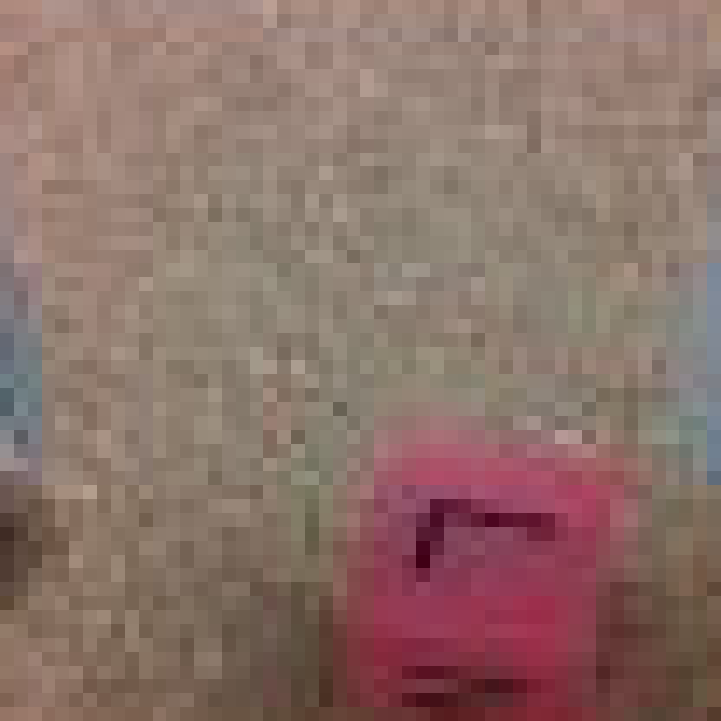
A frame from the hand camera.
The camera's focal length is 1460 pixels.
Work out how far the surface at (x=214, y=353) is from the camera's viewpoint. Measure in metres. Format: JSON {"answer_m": 0.277}
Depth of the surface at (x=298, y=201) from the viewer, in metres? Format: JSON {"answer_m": 0.299}
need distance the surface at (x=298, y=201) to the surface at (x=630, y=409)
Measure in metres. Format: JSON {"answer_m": 0.083}
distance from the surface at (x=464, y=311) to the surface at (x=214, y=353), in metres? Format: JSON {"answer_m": 0.048}
